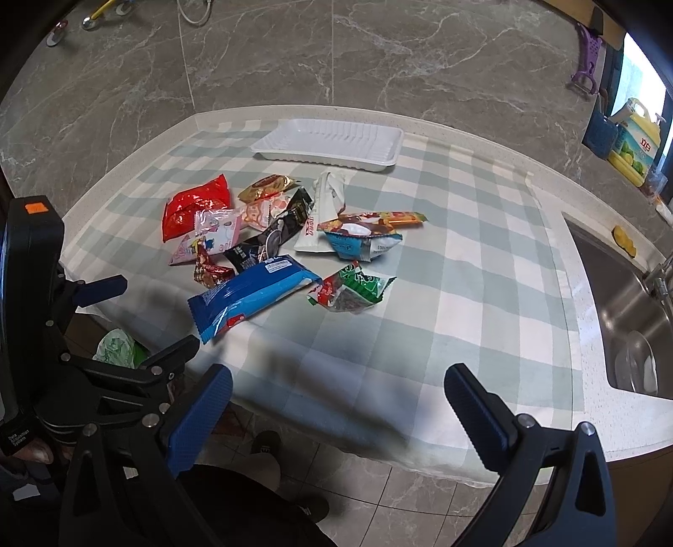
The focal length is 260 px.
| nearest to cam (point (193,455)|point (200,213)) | Point (193,455) |
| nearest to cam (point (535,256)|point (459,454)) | Point (459,454) |
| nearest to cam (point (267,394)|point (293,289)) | Point (267,394) |
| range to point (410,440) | 17.8 cm |
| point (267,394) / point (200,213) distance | 26.0 cm |
